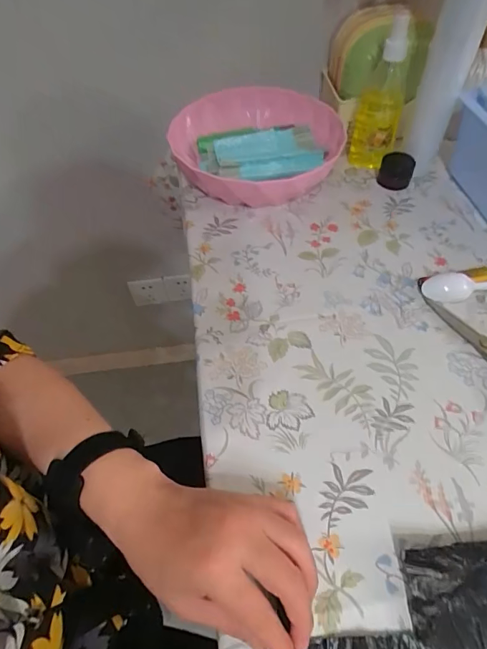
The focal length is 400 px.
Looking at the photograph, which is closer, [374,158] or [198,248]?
[198,248]

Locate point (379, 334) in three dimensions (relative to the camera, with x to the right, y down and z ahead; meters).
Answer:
(0.141, 0.010, 0.417)

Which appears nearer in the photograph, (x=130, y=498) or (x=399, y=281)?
(x=130, y=498)

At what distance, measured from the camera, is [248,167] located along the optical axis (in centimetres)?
53.9

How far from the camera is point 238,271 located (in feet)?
1.564

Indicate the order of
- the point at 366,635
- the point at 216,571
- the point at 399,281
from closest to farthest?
the point at 216,571, the point at 366,635, the point at 399,281

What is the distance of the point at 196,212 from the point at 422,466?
401 mm

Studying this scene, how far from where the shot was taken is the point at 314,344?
412mm

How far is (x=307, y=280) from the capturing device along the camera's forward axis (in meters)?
0.466

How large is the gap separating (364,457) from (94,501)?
0.711ft

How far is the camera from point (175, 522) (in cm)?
26.2

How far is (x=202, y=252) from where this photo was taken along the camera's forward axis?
49.9 cm

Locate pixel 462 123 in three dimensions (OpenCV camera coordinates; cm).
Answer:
(28.7, -26.3, 52.9)

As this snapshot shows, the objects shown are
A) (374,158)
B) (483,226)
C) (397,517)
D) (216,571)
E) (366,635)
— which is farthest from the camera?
(374,158)

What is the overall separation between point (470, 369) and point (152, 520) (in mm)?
318

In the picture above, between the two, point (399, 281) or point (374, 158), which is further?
point (374, 158)

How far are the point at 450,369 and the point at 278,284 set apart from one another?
19.8 centimetres

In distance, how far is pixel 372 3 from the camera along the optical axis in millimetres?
549

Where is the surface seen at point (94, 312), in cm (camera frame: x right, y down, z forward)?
(-38.6, -3.1, 104.8)

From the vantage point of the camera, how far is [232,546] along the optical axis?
24.4 cm

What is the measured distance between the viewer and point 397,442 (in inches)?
13.80

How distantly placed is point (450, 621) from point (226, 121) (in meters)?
0.699

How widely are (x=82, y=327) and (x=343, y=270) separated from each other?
82.5 centimetres
